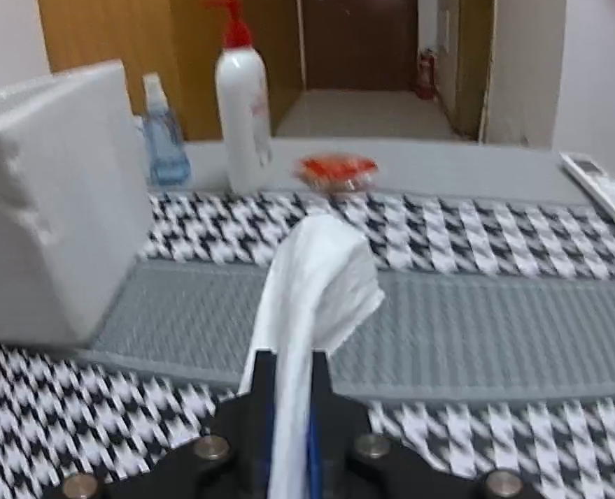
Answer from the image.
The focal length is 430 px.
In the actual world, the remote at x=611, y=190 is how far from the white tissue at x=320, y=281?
430 millimeters
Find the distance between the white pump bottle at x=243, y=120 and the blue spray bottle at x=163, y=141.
117 millimeters
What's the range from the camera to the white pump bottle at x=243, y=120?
390 millimeters
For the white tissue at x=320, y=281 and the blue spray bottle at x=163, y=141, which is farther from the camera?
the blue spray bottle
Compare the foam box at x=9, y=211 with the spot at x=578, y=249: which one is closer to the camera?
the foam box at x=9, y=211
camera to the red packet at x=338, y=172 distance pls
423 millimeters
